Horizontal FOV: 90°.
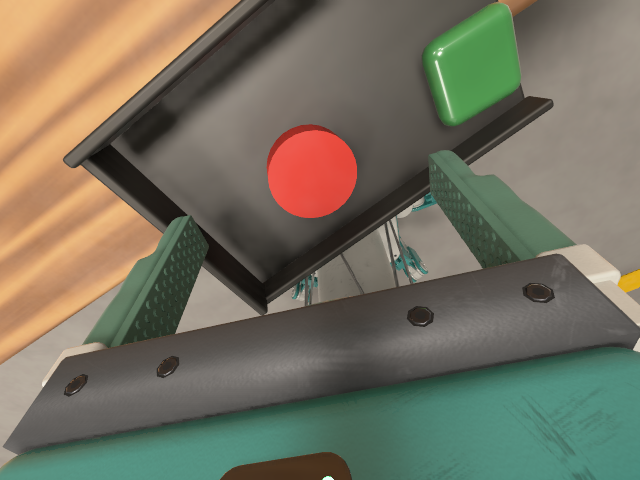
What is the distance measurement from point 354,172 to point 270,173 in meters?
0.049

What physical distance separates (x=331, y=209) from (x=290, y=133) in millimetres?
50

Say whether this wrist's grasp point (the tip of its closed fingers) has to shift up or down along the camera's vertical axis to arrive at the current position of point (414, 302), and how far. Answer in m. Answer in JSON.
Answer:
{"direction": "down", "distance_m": 0.029}

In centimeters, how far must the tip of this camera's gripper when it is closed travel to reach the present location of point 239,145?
6.6

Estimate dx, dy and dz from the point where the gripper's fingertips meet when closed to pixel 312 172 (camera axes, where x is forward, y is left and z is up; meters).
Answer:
(0.032, 0.000, 0.021)

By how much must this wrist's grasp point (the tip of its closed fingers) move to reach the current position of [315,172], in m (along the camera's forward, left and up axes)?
(0.032, -0.002, 0.021)

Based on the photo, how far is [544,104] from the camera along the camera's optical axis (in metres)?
0.186

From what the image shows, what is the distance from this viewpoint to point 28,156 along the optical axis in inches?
11.03

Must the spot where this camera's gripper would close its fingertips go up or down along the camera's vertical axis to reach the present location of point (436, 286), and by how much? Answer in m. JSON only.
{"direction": "down", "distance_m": 0.026}

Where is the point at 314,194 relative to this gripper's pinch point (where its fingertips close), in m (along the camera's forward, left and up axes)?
(0.039, -0.001, 0.010)

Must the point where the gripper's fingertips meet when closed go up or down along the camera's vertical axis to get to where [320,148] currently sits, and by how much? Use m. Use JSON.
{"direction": "up", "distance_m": 0.033}

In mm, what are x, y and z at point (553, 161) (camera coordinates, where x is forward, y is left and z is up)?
(1127, -819, 275)

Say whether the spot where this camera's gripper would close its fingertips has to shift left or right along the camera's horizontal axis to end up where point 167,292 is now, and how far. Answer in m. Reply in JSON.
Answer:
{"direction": "left", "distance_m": 0.052}

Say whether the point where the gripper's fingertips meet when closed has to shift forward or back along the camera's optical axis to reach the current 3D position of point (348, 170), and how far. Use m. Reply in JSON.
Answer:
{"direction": "forward", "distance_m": 0.035}

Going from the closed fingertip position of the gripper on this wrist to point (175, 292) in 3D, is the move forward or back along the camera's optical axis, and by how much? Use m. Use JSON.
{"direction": "back", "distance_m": 0.027}

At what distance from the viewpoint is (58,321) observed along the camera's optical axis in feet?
1.315

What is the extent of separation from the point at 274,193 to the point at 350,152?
0.049 metres

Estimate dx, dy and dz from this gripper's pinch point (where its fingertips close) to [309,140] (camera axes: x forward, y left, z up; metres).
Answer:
(0.023, 0.001, 0.037)

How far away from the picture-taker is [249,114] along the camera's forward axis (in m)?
0.179

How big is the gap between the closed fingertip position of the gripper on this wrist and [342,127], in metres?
0.067
